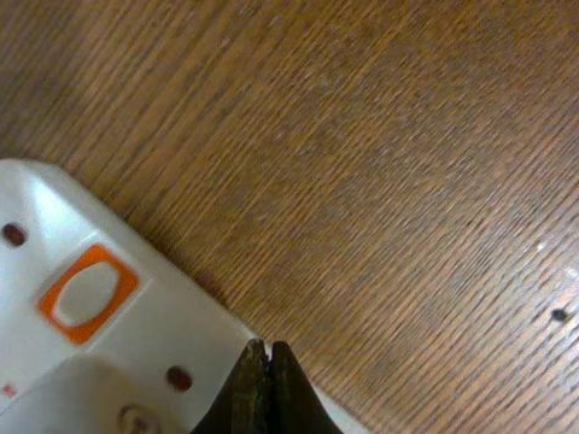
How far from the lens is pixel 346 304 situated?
0.399 feet

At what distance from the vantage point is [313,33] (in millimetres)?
118

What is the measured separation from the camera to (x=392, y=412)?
122 millimetres

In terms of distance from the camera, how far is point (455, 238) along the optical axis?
11.9cm

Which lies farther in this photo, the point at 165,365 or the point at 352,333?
the point at 352,333

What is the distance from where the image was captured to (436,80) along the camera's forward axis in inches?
4.62

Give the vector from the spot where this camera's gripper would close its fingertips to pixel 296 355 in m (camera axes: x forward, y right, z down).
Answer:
(0.027, 0.007, 0.009)

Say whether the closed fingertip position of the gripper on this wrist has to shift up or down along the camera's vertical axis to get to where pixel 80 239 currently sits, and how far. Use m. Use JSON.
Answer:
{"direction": "up", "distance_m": 0.029}

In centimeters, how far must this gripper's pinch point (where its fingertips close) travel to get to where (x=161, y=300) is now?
3.1

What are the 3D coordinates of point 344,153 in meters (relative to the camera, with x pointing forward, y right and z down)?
(0.119, 0.016, -0.019)

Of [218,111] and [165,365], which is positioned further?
[218,111]

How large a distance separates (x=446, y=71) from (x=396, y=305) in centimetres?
7.1

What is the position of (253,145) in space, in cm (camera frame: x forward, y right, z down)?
(12.1, -1.1, -2.2)

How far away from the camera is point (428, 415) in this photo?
0.122 meters

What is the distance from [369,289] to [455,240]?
0.096 ft

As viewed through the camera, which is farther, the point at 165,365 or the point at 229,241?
the point at 229,241

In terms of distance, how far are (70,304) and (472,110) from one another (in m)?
0.124

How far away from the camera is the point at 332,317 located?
0.399 feet

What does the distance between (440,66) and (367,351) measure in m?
0.088

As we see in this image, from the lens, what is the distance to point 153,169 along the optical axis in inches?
4.79

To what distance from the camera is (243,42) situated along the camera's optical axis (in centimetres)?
11.9

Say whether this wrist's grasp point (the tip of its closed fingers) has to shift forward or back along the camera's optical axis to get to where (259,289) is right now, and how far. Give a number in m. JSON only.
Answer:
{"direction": "forward", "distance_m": 0.027}

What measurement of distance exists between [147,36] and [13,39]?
0.045m

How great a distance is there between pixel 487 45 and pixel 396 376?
0.336 feet

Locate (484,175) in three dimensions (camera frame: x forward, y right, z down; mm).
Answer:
(118, 57, -12)
